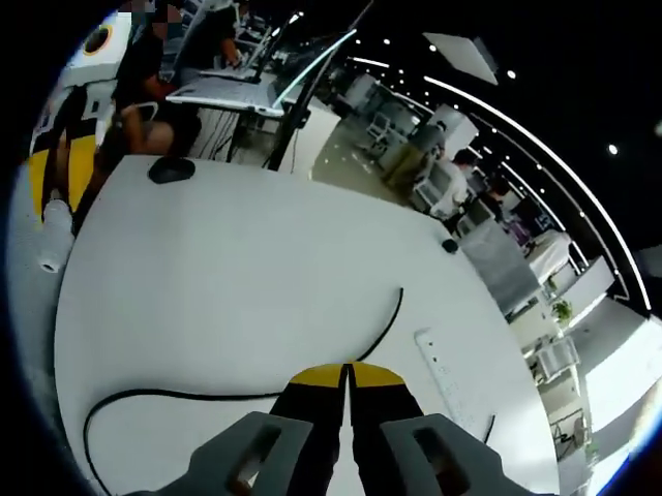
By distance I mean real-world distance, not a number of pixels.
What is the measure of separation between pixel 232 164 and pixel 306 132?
4.911ft

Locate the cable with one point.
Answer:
[199,396]

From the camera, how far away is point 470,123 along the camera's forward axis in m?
3.88

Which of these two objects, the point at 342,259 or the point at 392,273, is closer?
the point at 342,259

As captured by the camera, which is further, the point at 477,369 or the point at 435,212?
the point at 435,212

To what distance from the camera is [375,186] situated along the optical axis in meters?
2.97

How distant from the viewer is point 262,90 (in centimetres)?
47.3

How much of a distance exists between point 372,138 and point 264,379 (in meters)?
4.34

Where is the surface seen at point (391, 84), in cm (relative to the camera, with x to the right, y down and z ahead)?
(126.4, -418.5, 400.1)

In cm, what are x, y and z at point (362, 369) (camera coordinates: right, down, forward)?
(1.1, 5.5, 9.6)

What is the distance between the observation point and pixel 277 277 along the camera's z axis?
0.32 meters

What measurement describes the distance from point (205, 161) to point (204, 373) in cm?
43.7

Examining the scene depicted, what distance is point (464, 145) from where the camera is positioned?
4242 mm

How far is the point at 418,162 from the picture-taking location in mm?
2977

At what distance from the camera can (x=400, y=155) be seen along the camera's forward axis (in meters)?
3.04

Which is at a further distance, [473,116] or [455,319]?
[473,116]

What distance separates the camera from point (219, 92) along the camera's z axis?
35.1 centimetres

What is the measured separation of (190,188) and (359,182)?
8.582 ft
